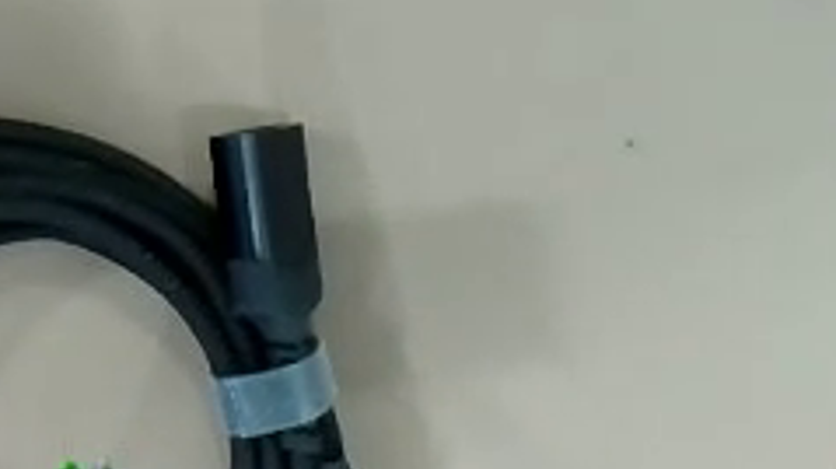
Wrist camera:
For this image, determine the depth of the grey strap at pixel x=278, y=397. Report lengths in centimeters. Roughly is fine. around 21 cm
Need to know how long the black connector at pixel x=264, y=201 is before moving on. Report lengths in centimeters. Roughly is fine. around 4 cm
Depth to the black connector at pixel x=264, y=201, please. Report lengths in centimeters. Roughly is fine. around 20 cm
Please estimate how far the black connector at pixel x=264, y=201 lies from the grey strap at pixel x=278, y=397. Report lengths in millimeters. around 33 mm
